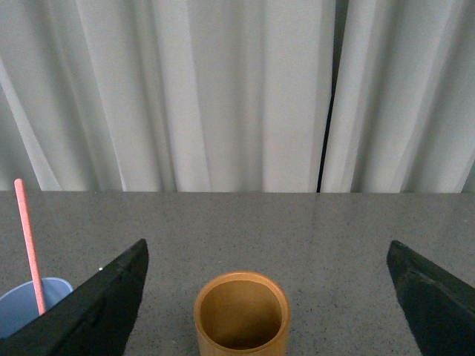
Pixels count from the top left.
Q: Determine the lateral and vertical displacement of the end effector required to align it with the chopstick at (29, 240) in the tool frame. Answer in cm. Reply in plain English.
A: To center the chopstick at (29, 240) on the tool axis, the gripper moves 22.0 cm left and 13.1 cm down.
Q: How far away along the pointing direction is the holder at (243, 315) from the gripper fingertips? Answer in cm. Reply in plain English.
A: The approach depth from the fingertips to the holder at (243, 315) is about 12.1 cm.
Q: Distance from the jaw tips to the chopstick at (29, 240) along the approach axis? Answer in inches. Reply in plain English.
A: The forward distance from the fingertips along the approach axis to the chopstick at (29, 240) is 6.0 in.
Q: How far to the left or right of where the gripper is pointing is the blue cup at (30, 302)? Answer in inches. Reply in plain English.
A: The lateral offset of the blue cup at (30, 302) from the gripper fingertips is 8.9 in left.
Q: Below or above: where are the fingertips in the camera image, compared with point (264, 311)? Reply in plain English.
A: In the camera image, the fingertips are above point (264, 311).
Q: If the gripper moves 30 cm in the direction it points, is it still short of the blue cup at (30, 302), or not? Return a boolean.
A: False
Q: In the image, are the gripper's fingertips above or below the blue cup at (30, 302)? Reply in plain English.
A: The gripper's fingertips appear above the blue cup at (30, 302) in the image.
